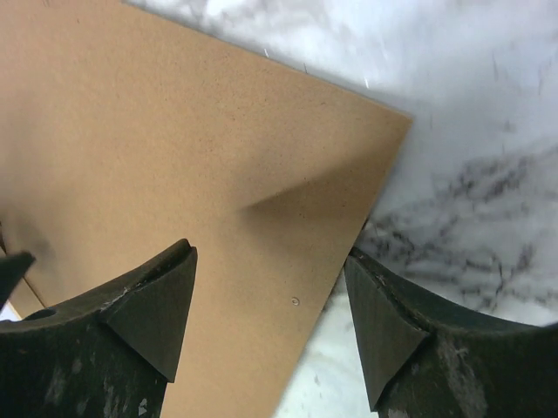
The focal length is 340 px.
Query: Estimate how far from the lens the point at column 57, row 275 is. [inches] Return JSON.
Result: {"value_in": 11.7}
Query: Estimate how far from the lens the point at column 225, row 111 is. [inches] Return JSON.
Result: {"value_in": 6.0}
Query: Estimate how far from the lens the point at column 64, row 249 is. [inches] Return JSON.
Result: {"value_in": 10.8}
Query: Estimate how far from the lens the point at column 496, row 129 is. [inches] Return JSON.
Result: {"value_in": 4.2}
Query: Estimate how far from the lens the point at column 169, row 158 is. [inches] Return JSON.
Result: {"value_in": 7.1}
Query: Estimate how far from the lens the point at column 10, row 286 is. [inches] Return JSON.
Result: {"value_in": 10.2}
